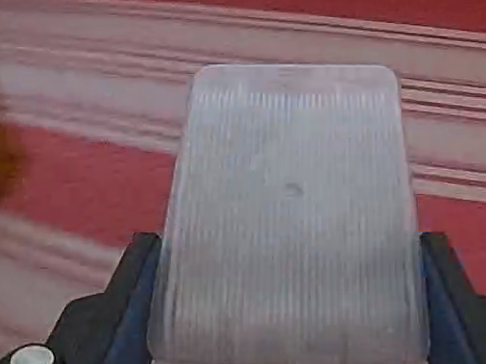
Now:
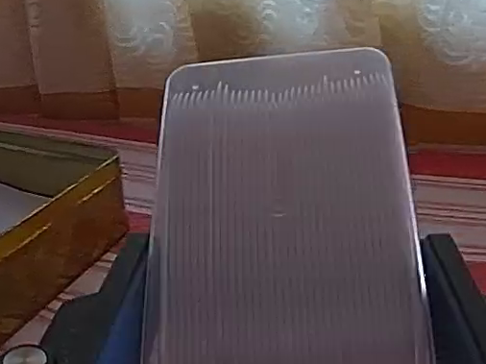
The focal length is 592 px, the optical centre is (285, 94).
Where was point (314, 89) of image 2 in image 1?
moved
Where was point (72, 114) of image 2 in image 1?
out of view
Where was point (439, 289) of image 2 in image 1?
on the gripper
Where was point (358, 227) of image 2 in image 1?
moved
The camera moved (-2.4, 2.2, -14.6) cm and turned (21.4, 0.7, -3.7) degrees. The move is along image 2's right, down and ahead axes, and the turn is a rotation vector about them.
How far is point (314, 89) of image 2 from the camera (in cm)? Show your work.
Match in image 1: it moved, so can't triangulate
Estimated depth ≈ 12.6 cm
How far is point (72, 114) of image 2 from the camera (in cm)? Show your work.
Match in image 1: out of view, so can't triangulate
Estimated depth ≈ 56.2 cm
